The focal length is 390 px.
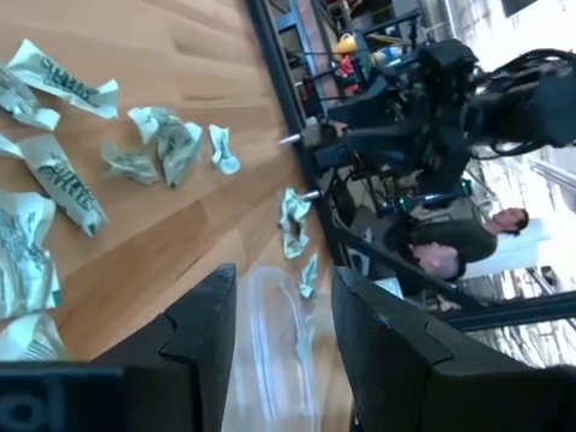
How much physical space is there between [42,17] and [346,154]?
542mm

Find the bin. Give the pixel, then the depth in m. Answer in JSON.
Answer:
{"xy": [269, 336], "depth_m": 0.389}

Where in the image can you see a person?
(456, 245)

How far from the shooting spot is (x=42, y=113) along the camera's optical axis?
18.8cm

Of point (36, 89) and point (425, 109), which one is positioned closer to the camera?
point (36, 89)

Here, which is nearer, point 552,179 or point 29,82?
point 29,82

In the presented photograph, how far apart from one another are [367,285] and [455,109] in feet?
1.162

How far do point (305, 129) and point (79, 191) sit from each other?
0.560 metres

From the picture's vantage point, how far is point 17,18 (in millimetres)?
199

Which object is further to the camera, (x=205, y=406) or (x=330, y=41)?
(x=330, y=41)

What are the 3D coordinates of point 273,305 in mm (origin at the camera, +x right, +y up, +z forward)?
(-17, -96, 416)

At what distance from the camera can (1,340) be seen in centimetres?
14.8

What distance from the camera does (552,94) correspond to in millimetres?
367

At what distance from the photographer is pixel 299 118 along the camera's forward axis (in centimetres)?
70.9

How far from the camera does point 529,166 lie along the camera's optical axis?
4.361 m

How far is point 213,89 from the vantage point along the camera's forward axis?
0.427 meters

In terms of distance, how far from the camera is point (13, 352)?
149 millimetres

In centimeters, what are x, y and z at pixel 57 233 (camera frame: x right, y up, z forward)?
(-11.9, -0.9, 18.9)

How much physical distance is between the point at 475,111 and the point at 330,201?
0.350m
